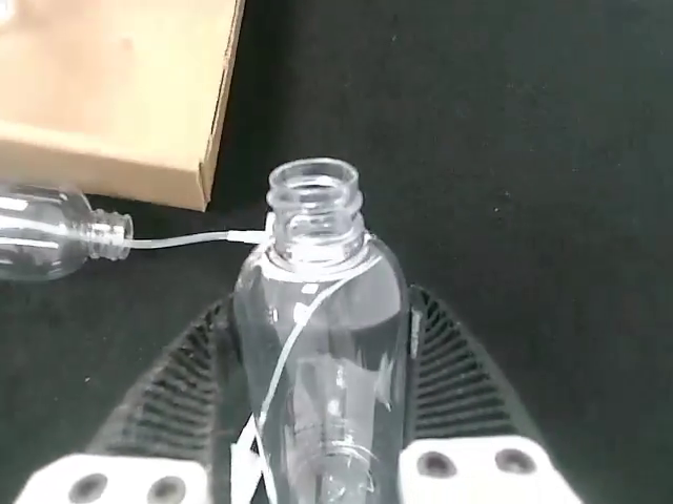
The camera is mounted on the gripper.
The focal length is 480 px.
From the viewpoint of this photo, the point at column 127, row 288 is 214 mm away.
From the viewpoint of this photo, the point at column 62, row 106 is 230 mm away.
From the viewpoint of this photo, the point at column 588, row 370 is 240 mm away.
From the viewpoint of this photo, the point at column 521, row 467 is 77 mm away.
From the viewpoint of this photo, the point at column 609, row 225 is 262 mm away.
From the viewpoint of this photo, the point at column 534, row 96 is 276 mm away.
